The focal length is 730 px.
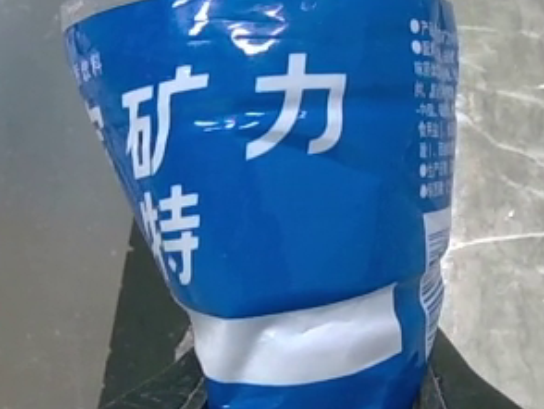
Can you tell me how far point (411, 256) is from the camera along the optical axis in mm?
97

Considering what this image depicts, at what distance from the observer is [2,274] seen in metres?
0.45

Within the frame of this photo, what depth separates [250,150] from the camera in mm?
90

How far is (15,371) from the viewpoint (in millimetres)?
416

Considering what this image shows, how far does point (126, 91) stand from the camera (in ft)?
0.31

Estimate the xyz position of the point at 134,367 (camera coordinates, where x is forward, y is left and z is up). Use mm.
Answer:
(387, 71, -85)

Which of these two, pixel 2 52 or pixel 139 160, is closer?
pixel 139 160

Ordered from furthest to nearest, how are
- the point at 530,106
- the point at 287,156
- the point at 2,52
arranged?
the point at 2,52 → the point at 530,106 → the point at 287,156

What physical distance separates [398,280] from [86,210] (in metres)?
0.37

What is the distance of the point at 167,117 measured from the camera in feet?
0.30

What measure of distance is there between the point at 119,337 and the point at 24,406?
0.07 m

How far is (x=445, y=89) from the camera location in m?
0.10

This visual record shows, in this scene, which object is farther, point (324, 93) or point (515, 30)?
point (515, 30)

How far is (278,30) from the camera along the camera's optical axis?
0.09 metres

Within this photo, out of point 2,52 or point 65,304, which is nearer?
point 65,304

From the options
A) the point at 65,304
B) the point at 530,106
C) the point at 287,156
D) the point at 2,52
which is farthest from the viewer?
the point at 2,52

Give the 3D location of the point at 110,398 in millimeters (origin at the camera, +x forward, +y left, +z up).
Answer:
(385, 84, -101)

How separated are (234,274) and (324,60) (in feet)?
0.09

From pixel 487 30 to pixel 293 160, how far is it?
1.074ft

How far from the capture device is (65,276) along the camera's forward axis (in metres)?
0.43

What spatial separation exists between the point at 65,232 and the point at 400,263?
369 millimetres

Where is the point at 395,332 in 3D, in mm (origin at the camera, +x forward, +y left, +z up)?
(94, -16, -17)
